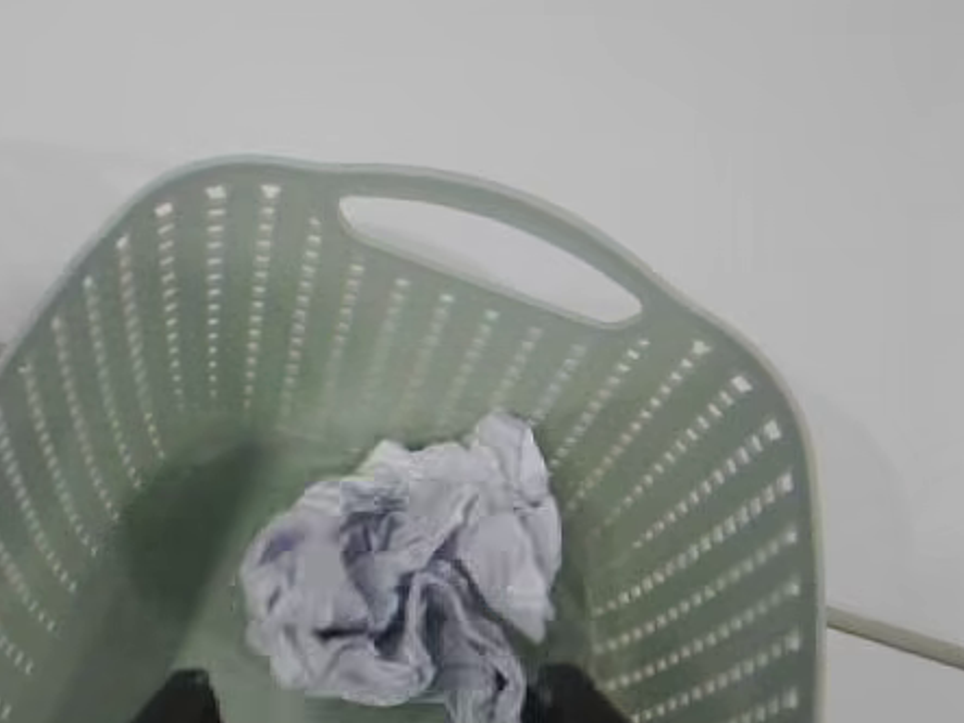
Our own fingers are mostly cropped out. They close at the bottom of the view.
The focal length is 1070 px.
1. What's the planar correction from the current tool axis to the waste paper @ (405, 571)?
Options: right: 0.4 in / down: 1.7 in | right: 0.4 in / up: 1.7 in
right: 0.4 in / down: 1.7 in
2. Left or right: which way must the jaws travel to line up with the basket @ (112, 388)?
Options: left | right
left
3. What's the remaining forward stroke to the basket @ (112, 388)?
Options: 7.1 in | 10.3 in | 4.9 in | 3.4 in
4.9 in
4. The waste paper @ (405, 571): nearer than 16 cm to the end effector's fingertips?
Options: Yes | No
Yes
